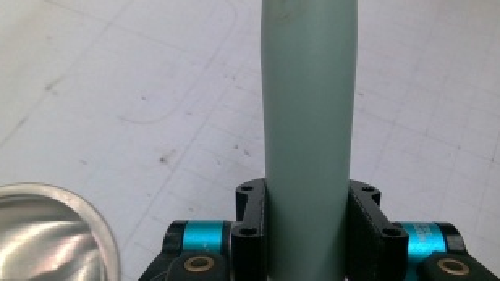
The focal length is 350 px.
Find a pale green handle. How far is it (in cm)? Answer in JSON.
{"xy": [309, 25], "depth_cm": 7.8}
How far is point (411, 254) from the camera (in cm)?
7.7
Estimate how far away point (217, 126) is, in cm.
25.3
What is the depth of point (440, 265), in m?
0.069
